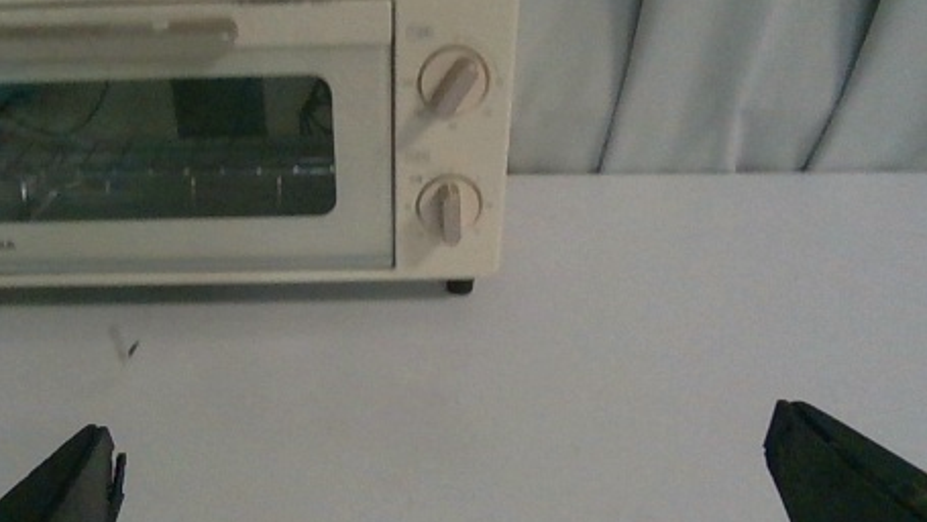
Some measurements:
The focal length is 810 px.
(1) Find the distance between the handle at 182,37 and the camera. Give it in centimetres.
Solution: About 42.7 cm.
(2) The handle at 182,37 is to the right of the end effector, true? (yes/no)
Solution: No.
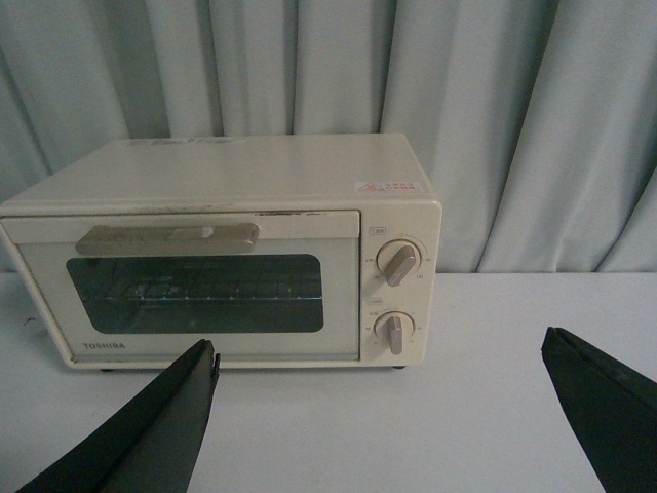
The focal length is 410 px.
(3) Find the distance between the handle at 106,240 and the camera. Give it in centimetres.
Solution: About 29.5 cm.
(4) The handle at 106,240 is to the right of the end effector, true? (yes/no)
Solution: No.
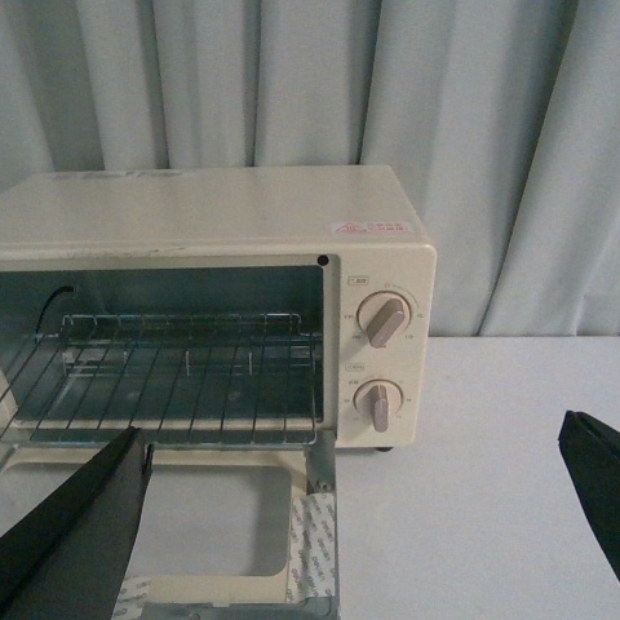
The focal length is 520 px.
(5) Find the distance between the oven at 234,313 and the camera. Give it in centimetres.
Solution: About 54.0 cm.
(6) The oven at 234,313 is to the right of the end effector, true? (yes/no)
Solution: No.
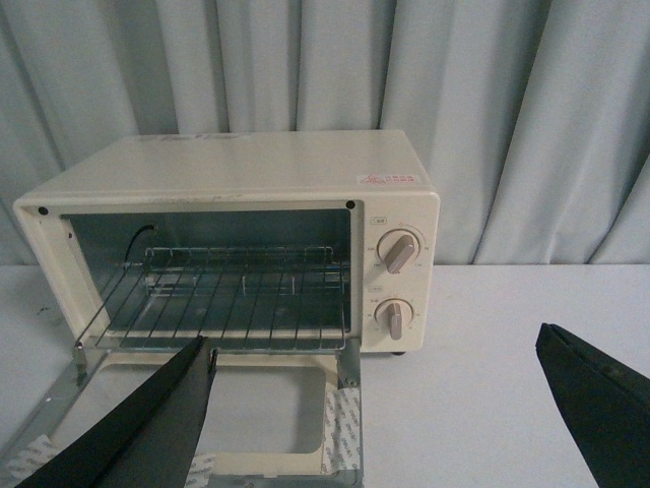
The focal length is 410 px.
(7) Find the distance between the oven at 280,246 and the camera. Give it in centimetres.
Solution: About 54.1 cm.
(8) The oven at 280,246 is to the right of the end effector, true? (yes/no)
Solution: No.
